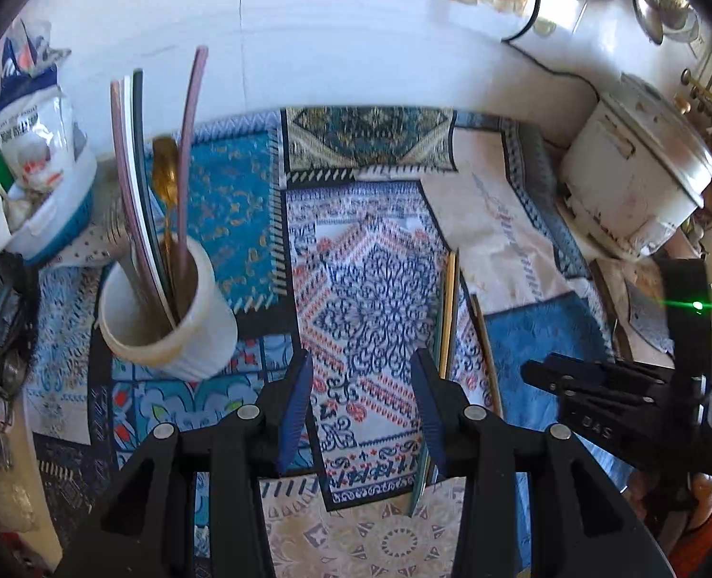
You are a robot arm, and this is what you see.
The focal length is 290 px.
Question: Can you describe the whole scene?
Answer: A patterned cloth in blue, white and beige covers a surface in front of a white wall, with a pale cup of utensils on the left and a few thin sticks lying near the middle. A white lidded pot stands at the upper right, and bags and other household items crowd the left edge. Two dark gripper fingers reach in from the bottom, and a black device with a green light is on the right.

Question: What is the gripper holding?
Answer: Nothing; its jaws are empty

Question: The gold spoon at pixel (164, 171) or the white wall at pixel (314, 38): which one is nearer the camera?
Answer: The gold spoon.

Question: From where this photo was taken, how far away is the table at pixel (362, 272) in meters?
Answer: 0.283 m.

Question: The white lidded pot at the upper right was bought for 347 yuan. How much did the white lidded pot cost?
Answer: 347 yuan

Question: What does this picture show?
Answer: A black gripper is open above a patchwork-patterned cloth with a cup of utensils and some loose sticks on it.

